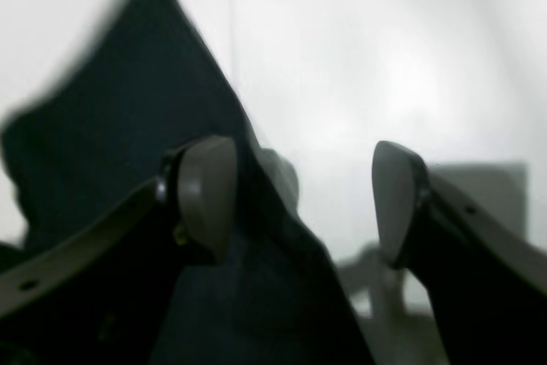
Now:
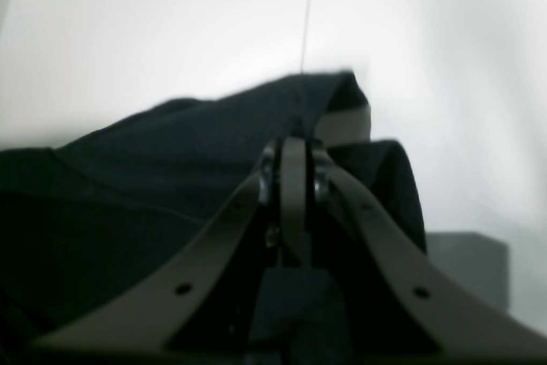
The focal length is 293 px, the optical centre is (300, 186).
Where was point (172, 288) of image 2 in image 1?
on the gripper
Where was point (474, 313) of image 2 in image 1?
on the gripper
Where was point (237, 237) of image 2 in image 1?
on the gripper
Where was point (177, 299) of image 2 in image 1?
on the gripper
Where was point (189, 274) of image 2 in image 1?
on the gripper
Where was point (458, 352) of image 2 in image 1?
on the gripper
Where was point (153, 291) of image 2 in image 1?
on the gripper
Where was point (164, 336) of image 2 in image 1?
on the gripper
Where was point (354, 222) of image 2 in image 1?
on the gripper
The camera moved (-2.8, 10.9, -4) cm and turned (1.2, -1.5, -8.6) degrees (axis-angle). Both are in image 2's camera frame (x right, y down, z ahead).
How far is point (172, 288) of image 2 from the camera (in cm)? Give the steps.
Match in image 1: it moves with the camera, so can't triangulate
Depth ≈ 5.8 cm
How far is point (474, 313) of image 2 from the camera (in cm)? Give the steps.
Match in image 1: it moves with the camera, so can't triangulate
Depth ≈ 5.3 cm
